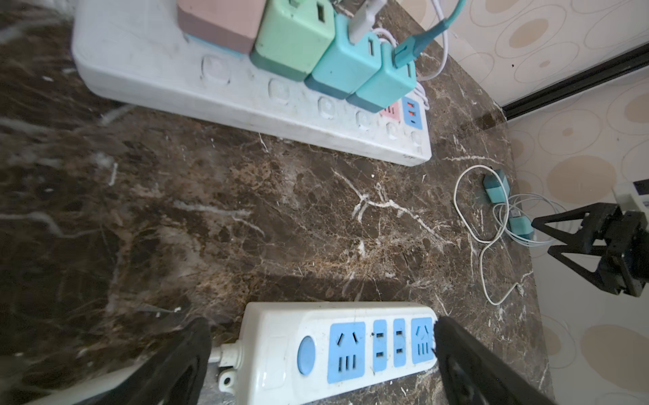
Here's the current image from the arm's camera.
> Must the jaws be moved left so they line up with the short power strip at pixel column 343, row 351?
no
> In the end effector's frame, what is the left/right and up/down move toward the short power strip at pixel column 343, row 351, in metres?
Right 0.015 m, then down 0.069 m.
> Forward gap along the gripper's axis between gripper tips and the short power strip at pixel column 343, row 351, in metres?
About 0.034 m.
